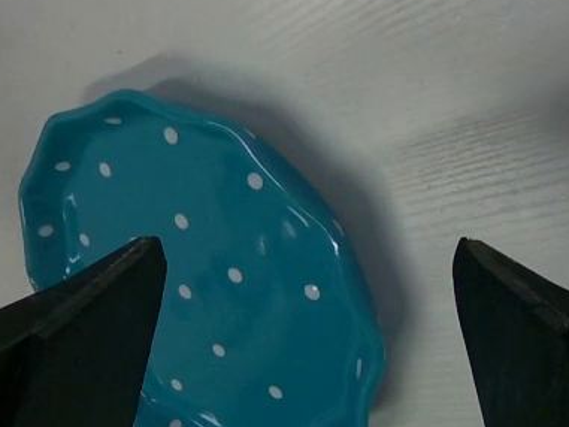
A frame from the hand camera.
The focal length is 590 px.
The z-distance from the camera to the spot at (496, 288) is 4.4 in.
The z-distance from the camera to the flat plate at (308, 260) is 9.1 in.
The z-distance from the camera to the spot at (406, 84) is 7.5 in.
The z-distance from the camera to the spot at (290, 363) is 10.3 in.
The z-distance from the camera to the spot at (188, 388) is 12.2 in.
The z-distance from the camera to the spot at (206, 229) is 10.1 in.
